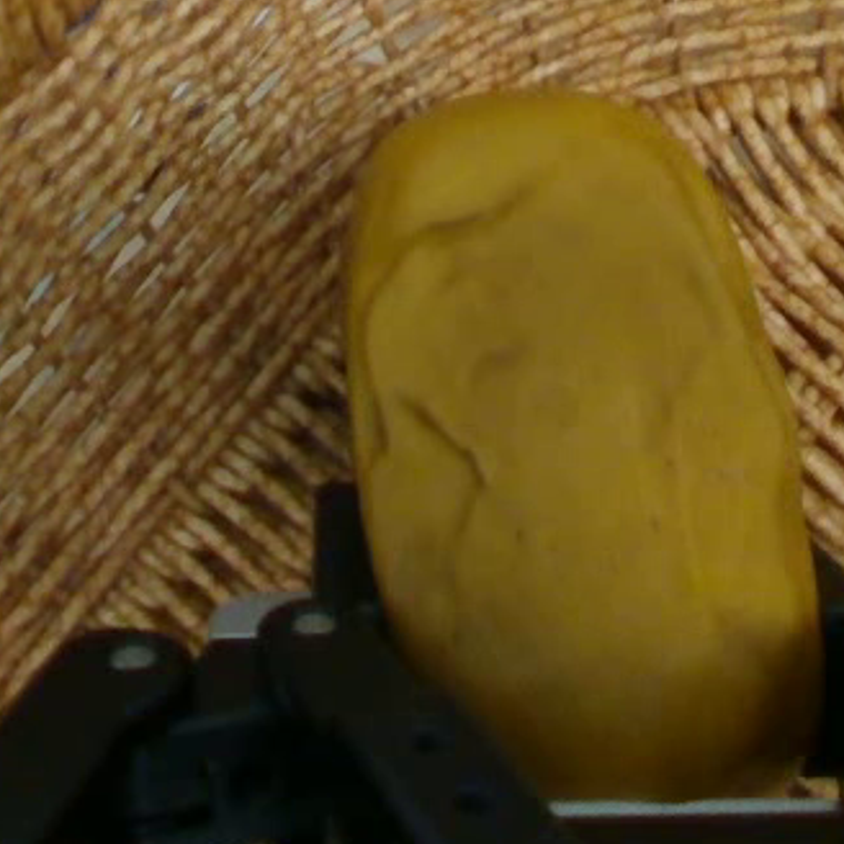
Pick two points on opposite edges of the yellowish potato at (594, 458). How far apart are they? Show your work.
Actual size ≈ 4.7 cm
Edges: (365, 537), (789, 392)
Size in the image = √((789 - 365)² + (537 - 392)²) = 448 px
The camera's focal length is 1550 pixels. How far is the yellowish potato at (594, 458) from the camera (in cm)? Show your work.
Distance from the camera = focal length · actual size / size in the image = 1550 · 4.7 / 448 = 16.3 cm
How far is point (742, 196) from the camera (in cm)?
22.6
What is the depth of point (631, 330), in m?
0.162
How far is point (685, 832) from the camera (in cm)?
11.6
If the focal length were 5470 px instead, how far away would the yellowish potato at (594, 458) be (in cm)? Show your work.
Distance from the camera = focal length · actual size / size in the image = 5470 · 4.7 / 448 = 57.4 cm
